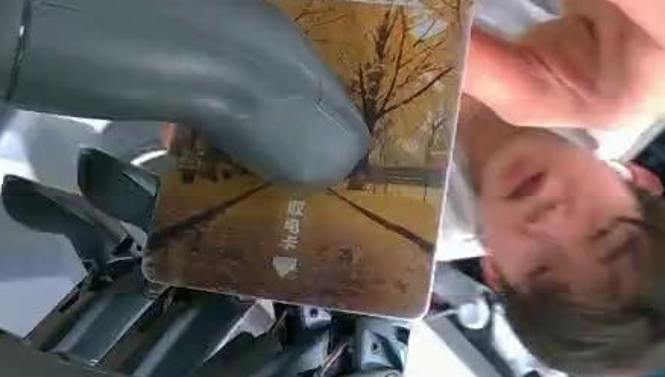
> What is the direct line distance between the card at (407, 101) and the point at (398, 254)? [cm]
2.8 cm
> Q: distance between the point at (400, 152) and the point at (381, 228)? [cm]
1.4 cm
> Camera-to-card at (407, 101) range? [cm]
12.0 cm
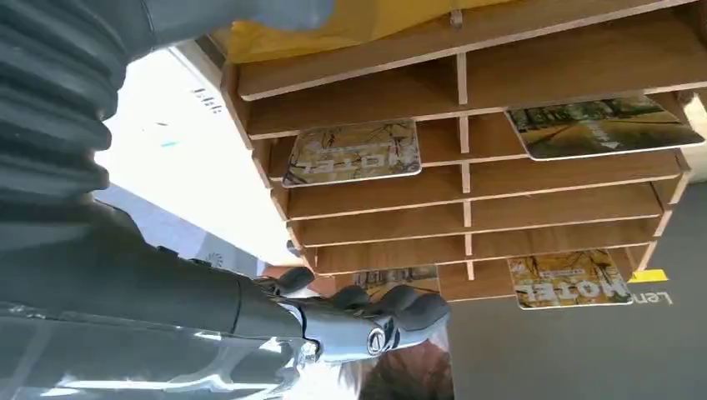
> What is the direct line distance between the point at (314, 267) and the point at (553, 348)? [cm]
24.6 cm
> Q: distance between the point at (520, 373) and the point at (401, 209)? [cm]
22.1 cm
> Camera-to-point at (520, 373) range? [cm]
32.3 cm
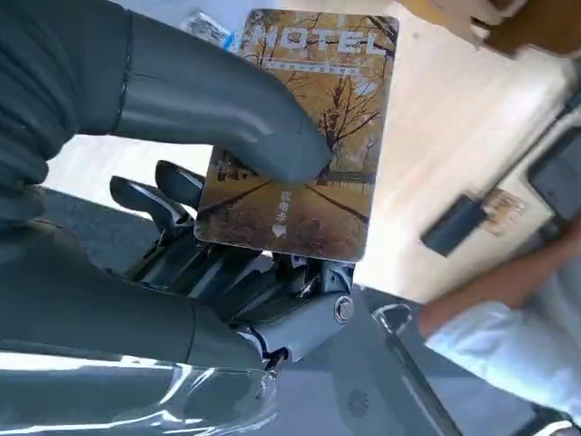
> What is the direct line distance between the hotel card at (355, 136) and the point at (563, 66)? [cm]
32.6 cm
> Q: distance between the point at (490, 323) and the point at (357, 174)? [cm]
41.8 cm
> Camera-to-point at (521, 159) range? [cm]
38.3 cm
